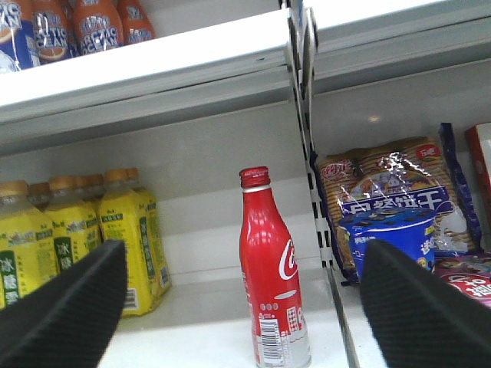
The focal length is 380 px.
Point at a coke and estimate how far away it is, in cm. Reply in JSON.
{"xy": [270, 268], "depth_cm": 34.1}
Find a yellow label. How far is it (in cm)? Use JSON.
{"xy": [28, 258], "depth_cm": 44.4}
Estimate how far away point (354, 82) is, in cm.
54.9
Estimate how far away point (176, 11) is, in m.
0.649
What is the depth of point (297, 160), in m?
0.631
